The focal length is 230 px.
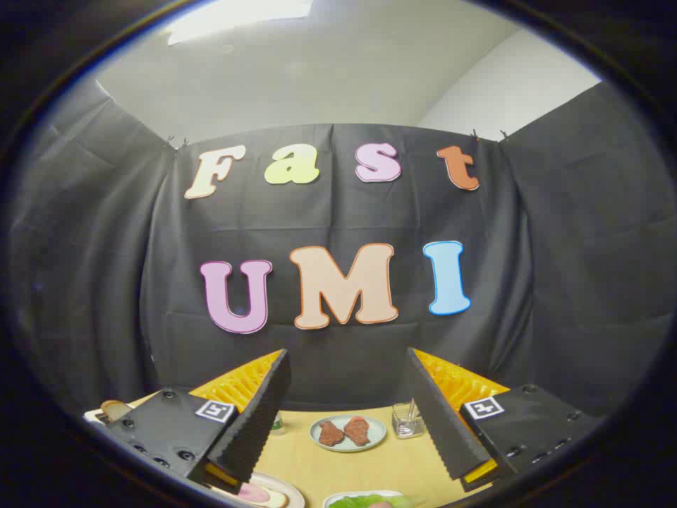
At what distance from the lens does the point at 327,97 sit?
4.834 ft

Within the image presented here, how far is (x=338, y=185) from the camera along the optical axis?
789mm

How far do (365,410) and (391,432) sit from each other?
0.555 ft

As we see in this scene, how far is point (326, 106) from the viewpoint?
1.566 metres

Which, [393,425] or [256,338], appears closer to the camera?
[393,425]

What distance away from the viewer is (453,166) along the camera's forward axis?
823 millimetres

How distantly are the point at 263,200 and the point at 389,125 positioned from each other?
2.183 ft

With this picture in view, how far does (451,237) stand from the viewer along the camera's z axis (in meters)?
0.760

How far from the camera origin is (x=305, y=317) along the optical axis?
70.8cm

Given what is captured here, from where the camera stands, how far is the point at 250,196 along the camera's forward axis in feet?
2.613

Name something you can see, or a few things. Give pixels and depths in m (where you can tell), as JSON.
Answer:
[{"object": "bread slice", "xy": [114, 408]}, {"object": "clear glass container", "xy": [407, 420]}, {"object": "small plate", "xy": [348, 432], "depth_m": 0.428}, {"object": "wooden table", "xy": [347, 466]}]

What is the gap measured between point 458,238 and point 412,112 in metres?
1.675

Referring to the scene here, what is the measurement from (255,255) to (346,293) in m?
0.340

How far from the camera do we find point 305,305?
71.4 cm

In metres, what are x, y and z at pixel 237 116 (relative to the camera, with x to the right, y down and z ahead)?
(-0.887, -1.351, 1.497)

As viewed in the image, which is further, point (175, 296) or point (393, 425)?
point (175, 296)

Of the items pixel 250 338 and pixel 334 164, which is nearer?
pixel 250 338

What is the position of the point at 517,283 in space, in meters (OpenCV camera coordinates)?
(0.683, 0.125, 0.686)
